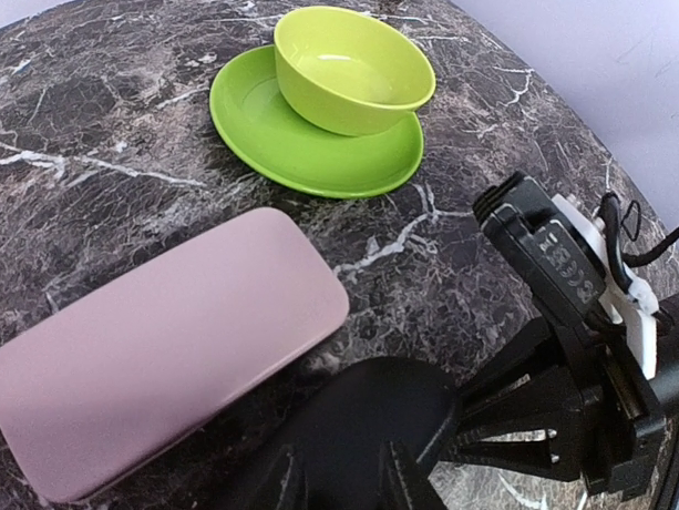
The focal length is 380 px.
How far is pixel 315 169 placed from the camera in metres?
0.232

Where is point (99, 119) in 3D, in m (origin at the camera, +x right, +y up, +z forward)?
(-0.157, 0.089, 0.203)

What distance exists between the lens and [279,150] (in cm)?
23.0

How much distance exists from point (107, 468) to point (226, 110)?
8.05 inches

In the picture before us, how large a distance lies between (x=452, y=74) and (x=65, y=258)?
38.5 cm

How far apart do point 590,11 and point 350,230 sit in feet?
1.809

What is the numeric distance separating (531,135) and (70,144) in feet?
1.378

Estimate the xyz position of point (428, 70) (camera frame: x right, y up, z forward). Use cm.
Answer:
(6.3, 13.0, 24.1)

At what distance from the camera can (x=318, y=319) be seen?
0.161 m

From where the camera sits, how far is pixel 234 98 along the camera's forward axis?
9.06 inches

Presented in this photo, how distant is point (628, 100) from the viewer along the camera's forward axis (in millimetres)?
433

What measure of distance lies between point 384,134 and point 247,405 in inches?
7.90

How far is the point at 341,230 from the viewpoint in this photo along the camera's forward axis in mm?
225

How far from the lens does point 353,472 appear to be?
106 mm

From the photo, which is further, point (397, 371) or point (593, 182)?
point (593, 182)

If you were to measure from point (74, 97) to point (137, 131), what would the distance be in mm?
65

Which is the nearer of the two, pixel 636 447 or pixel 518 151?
pixel 636 447

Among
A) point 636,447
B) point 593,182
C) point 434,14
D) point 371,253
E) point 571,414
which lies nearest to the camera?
point 636,447

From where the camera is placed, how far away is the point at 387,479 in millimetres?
81

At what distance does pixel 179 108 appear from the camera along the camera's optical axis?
227mm

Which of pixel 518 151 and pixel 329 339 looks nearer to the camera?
pixel 329 339

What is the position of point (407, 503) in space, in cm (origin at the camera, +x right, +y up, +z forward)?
(1.4, -5.1, 6.5)

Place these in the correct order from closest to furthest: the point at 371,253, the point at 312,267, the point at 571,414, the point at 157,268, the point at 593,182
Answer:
the point at 571,414
the point at 157,268
the point at 312,267
the point at 371,253
the point at 593,182
